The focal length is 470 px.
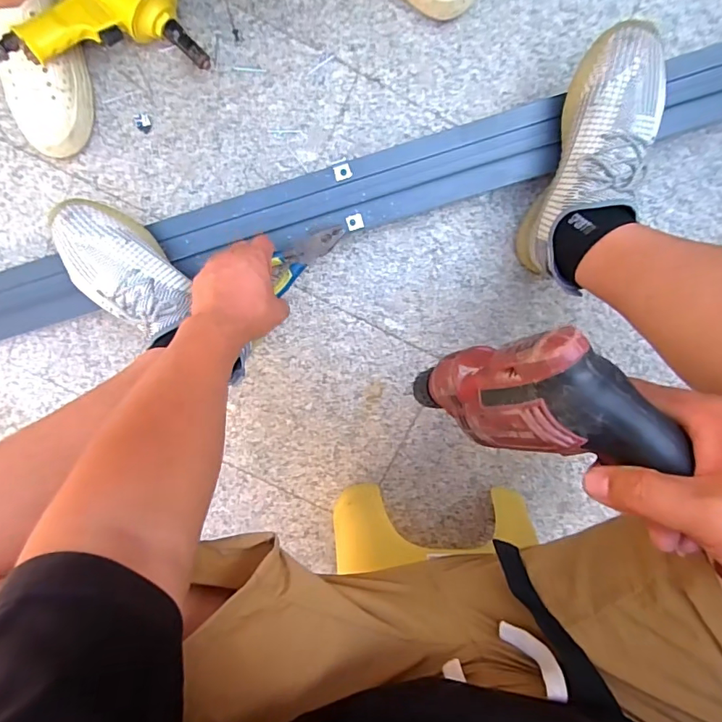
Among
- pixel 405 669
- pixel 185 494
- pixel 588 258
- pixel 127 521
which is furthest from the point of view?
pixel 588 258

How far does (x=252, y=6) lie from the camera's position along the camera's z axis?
63.8 cm

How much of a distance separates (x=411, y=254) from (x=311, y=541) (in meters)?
0.481

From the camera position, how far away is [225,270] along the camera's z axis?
0.513 m

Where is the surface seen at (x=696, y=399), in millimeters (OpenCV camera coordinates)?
(186, 21, 262)

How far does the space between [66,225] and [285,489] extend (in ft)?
1.551

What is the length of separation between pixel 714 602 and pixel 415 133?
61.3 centimetres

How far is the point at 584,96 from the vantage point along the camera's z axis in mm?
543

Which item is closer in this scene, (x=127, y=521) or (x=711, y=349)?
(x=127, y=521)

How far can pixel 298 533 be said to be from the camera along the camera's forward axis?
769 mm

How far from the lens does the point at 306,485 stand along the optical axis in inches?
29.62

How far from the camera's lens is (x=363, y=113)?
658 mm

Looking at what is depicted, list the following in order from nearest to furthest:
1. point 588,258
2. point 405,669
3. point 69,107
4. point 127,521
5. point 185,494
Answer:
point 127,521, point 185,494, point 405,669, point 588,258, point 69,107

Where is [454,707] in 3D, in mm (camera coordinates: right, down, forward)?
(56, 207, 283)

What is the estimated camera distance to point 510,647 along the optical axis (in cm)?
36.8

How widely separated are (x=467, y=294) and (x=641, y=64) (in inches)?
12.86

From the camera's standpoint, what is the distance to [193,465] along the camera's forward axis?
1.071ft

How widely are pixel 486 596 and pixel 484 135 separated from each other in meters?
0.536

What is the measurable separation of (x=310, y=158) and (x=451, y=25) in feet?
0.847

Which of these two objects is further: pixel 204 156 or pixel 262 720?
pixel 204 156

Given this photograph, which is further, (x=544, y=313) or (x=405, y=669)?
(x=544, y=313)

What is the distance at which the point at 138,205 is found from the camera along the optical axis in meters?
0.679

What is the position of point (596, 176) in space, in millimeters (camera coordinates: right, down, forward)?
(267, -209, 536)
